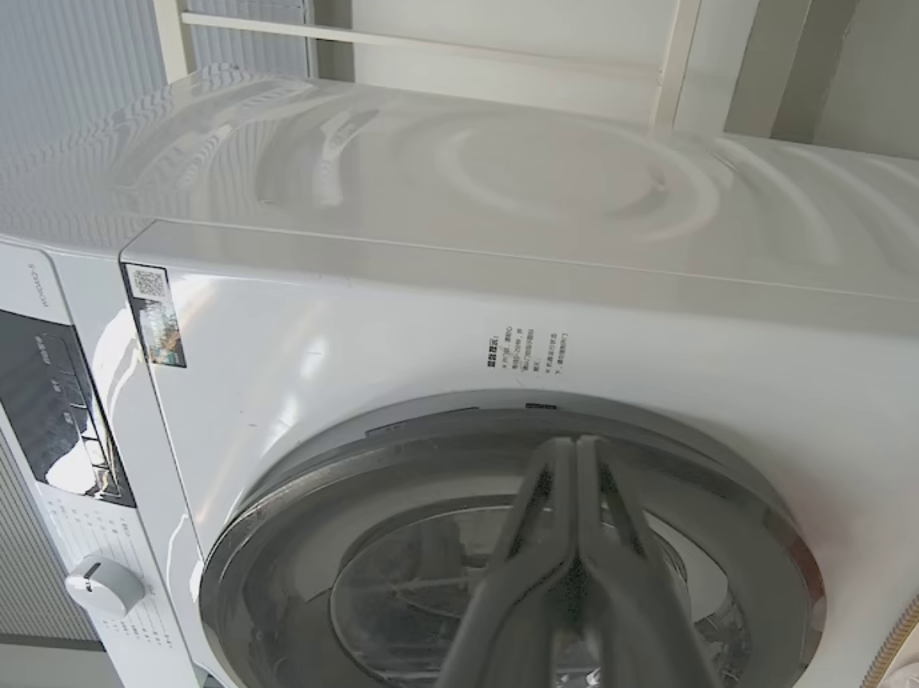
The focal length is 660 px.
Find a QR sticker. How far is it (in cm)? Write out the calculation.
Position in the image: (154, 314)
Edge pixels: (143, 264), (165, 365)
Size in the image = sqrt((165 - 143)^2 + (365 - 264)^2) = 103 px
Physical size ≈ 6.2 cm
Distance = focal length * physical size / size in the image = 660 * 6.2 / 103 = 39.7 cm
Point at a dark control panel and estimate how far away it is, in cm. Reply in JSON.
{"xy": [43, 400], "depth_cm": 41.5}
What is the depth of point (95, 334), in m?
0.39
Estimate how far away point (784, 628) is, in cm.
49.9
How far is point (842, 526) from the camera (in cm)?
48.8
